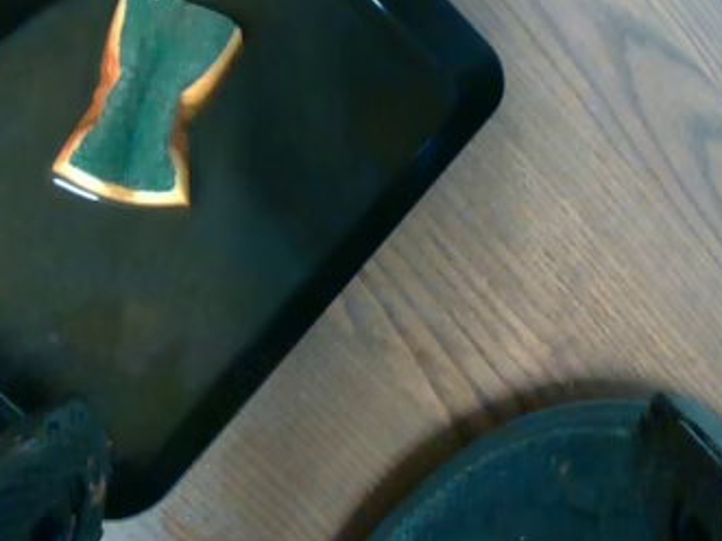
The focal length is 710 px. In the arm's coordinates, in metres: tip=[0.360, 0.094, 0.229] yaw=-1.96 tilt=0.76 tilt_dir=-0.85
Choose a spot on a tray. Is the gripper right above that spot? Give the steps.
Tray: pixel (49, 297)
Going straight down, the gripper lands at: (159, 359)
Gap right in the picture ~ -0.047 m
Gap up in the picture ~ 0.025 m
Picture right, in the arm's axes = (cos(yaw), sin(yaw)) = (cos(-1.96), sin(-1.96)) = (-0.379, -0.925)
Picture up, in the arm's axes = (-sin(yaw), cos(yaw)) = (0.925, -0.379)
Move = gap right * picture right + gap up * picture up = -0.047 * (-0.379, -0.925) + 0.025 * (0.925, -0.379) = (0.041, 0.034) m
Goal = tip + move = (0.360, 0.094) + (0.041, 0.034) = (0.401, 0.128) m
Length of the move = sqrt(0.041**2 + 0.034**2) = 0.053 m
Lined up (within 0.02 m)? 0.053 >= 0.02, so no
